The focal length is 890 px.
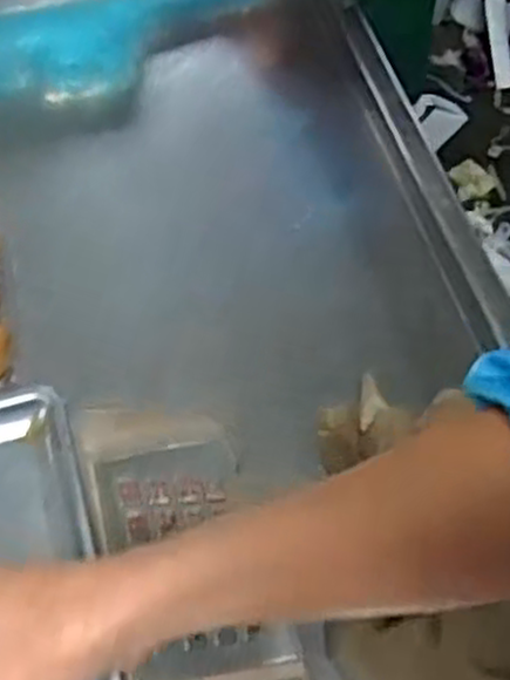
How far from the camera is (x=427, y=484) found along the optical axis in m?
0.373

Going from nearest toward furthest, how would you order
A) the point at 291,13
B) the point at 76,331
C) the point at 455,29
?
1. the point at 76,331
2. the point at 291,13
3. the point at 455,29

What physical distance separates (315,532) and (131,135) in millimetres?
491

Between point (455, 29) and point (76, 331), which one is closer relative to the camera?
point (76, 331)

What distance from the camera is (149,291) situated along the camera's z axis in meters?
0.694

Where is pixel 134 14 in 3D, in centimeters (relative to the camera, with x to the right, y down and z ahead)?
(-11.7, -31.4, 83.3)

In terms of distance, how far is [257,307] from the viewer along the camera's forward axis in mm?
700

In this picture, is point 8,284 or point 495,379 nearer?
point 495,379

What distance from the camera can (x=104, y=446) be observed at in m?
0.541

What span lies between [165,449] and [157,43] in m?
0.457

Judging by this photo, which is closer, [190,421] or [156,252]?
[190,421]

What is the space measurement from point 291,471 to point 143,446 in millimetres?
123

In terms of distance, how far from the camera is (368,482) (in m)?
0.379

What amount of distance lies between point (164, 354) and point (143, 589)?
324 mm

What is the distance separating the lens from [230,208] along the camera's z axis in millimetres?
762

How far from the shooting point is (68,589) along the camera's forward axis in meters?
0.367

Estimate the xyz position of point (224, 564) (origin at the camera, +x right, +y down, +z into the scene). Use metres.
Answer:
(-0.013, 0.089, 0.362)

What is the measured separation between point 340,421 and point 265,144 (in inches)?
11.60

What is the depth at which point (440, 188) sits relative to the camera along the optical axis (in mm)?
670

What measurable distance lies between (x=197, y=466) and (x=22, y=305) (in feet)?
0.659

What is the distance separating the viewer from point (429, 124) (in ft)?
5.631

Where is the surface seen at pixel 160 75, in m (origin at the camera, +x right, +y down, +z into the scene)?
(-0.087, -0.242, 0.794)

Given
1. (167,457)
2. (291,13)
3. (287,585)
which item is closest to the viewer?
(287,585)
